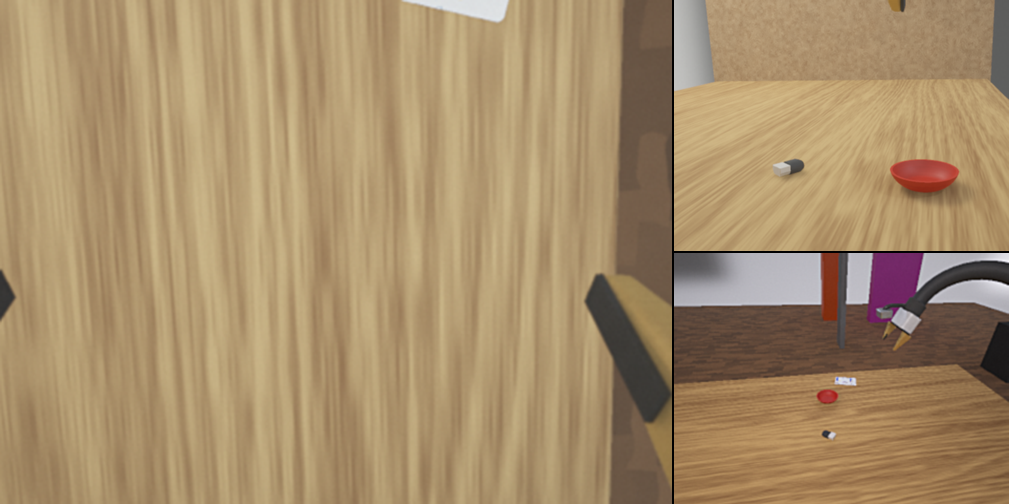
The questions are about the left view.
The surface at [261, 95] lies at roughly 273 millimetres from the camera.
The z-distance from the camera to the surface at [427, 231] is 283 millimetres.
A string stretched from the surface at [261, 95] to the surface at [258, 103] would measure 5 millimetres.
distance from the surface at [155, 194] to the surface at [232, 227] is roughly 46 millimetres
